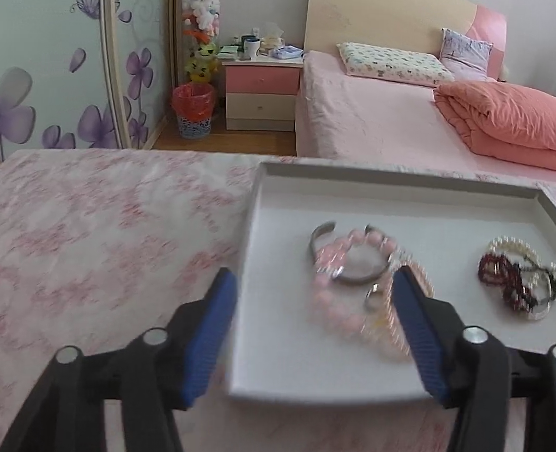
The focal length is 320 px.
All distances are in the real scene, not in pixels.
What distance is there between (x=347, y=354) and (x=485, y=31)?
2464 millimetres

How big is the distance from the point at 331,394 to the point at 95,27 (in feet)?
4.705

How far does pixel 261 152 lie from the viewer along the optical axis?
176.0cm

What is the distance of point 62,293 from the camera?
209 millimetres

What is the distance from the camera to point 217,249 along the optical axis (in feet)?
0.838

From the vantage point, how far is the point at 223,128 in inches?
77.20

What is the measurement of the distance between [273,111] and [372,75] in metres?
0.628

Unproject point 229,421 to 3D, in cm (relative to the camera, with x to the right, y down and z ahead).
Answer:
(-3.1, 11.3, 15.8)

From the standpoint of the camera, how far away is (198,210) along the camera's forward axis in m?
0.288

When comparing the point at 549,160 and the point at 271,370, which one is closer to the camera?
the point at 271,370

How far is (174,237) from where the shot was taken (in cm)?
26.3

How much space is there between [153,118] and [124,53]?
0.542 metres

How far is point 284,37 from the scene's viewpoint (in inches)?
72.39

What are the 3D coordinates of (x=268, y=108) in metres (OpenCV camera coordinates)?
(-0.064, -0.697, 1.836)

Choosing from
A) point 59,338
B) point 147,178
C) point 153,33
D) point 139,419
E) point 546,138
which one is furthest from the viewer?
point 153,33

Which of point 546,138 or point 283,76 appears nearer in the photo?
point 546,138

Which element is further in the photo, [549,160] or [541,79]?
[541,79]

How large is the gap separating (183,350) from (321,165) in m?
0.241

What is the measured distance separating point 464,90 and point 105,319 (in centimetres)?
140.8

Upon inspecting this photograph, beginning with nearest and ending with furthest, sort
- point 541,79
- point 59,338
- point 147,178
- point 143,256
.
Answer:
point 59,338 → point 143,256 → point 147,178 → point 541,79

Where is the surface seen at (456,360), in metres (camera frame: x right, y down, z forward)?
(0.043, 0.035, 0.066)

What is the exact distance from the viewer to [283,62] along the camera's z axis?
1.648 meters

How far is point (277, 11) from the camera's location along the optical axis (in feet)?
5.654
